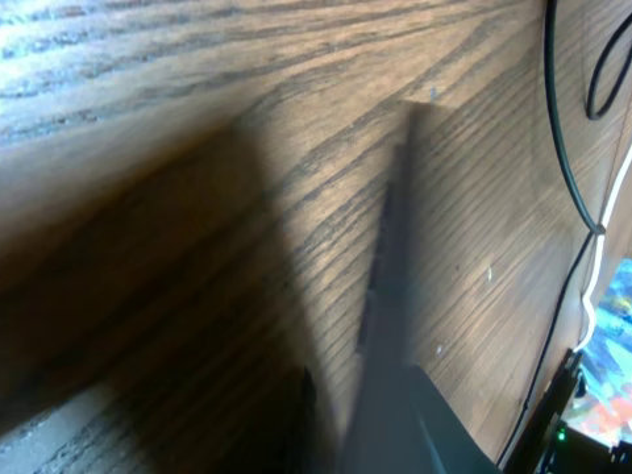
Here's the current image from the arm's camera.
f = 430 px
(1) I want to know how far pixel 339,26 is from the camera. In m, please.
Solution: 0.104 meters
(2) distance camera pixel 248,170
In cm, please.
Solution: 9.7 centimeters
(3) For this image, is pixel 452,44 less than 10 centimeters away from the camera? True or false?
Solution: false
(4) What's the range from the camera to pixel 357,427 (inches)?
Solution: 6.8 inches
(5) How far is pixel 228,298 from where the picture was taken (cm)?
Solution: 10.4 centimeters
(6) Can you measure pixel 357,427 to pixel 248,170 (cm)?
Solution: 12.2 centimeters
